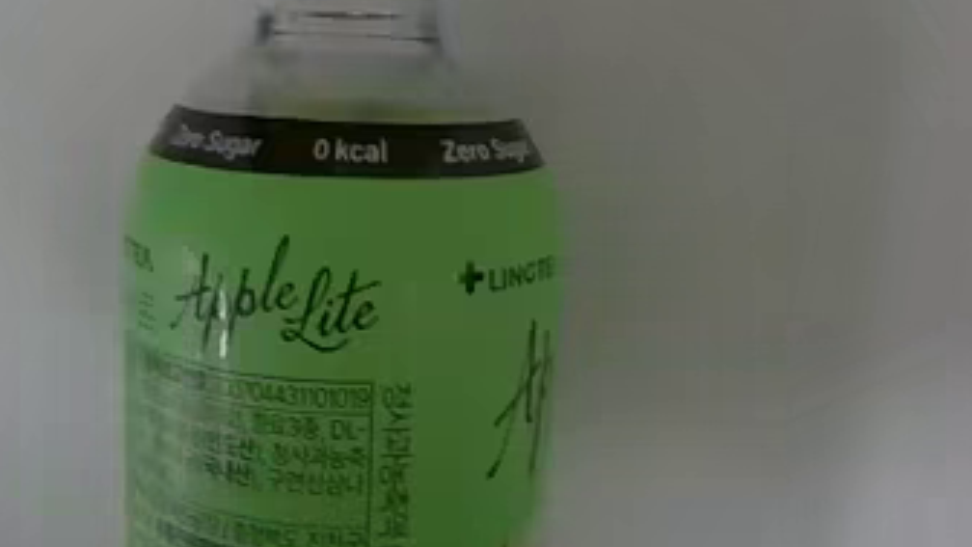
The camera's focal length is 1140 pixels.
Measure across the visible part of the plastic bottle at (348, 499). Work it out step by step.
Physical size ≈ 5.8 cm
Endpoints: (128, 499), (536, 499)
Apparent size = 536 - 128 = 408 px
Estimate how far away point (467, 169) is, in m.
0.141
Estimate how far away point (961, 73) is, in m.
0.168
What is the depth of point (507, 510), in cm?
15.5
